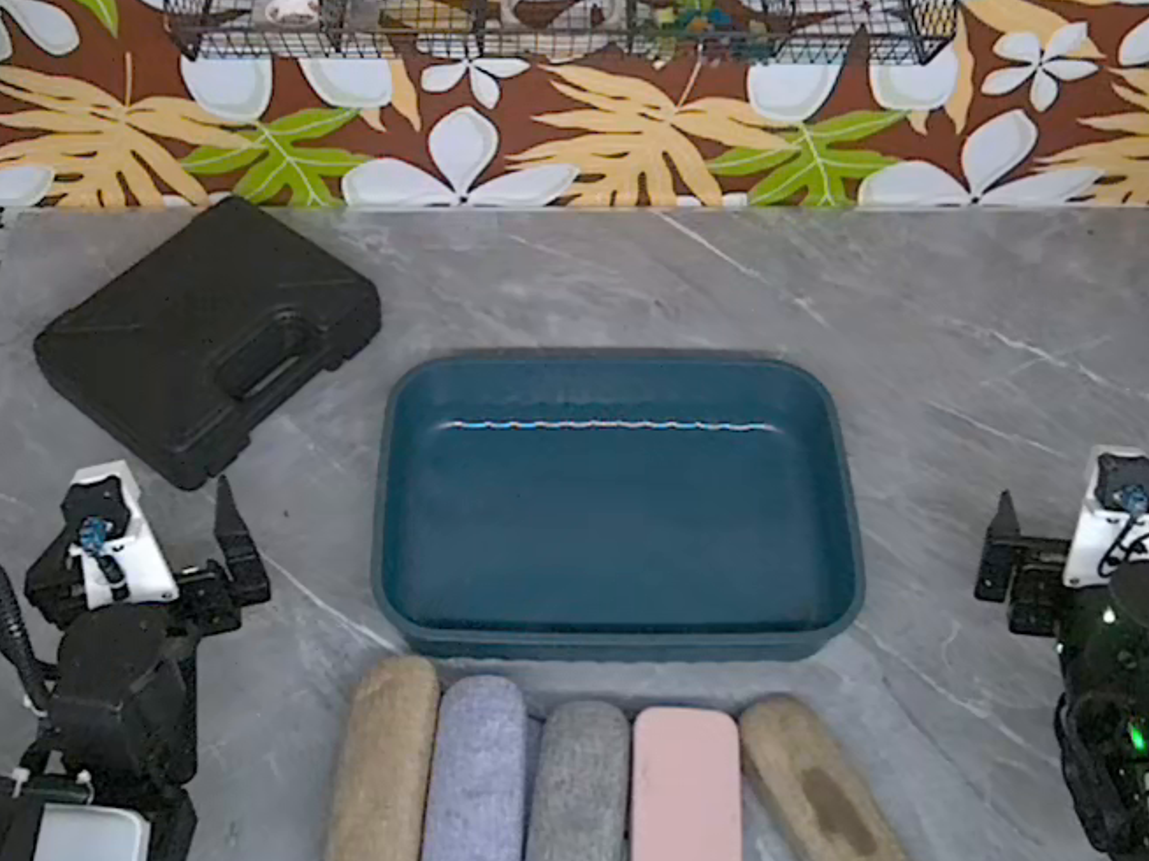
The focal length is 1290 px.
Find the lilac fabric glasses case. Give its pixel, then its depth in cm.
(471, 842), 79.8 cm
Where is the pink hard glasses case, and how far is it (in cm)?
(687, 759), 83.5 cm
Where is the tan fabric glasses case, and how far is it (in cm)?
(387, 745), 83.8 cm
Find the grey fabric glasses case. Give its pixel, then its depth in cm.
(577, 824), 80.6 cm
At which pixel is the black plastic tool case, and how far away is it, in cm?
(174, 355), 105.8 cm
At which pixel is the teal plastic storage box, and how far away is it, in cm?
(661, 498), 103.3 cm
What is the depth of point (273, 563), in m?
0.99
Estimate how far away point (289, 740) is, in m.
0.91
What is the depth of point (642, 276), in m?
1.20
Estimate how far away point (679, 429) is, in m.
1.07
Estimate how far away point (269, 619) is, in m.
0.97
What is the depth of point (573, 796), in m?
0.82
